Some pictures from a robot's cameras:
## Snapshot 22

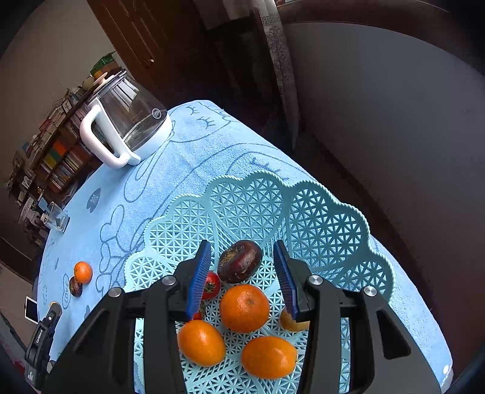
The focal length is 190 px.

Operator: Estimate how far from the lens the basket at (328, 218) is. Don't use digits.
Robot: five inches
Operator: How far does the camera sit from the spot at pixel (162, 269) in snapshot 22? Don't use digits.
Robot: six inches
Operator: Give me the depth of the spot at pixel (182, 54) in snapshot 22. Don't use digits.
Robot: forty-nine inches
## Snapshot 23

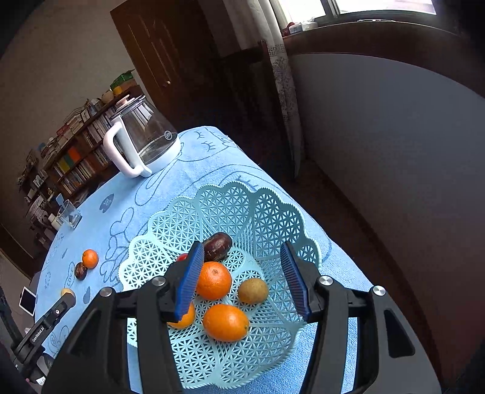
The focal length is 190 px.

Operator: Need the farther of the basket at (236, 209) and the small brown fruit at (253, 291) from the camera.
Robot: the basket
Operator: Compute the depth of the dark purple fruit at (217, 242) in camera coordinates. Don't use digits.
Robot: eight inches
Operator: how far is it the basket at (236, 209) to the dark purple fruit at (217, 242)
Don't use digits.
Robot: two inches
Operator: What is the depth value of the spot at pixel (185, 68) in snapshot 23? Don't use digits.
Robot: fifty-five inches
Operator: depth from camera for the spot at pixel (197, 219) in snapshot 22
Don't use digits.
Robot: seven inches
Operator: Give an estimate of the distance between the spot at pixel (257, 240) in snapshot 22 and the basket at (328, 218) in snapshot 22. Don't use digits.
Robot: three inches
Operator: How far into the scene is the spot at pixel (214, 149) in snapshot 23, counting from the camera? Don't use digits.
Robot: sixteen inches
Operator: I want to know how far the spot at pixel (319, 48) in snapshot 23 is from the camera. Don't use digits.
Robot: twenty inches
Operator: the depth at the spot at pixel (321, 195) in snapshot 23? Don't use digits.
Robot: forty-one inches
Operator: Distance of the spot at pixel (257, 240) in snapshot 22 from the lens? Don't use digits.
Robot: seven inches
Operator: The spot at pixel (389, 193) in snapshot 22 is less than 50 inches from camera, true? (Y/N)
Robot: Y
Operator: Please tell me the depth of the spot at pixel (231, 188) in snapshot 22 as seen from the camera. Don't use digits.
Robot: six inches
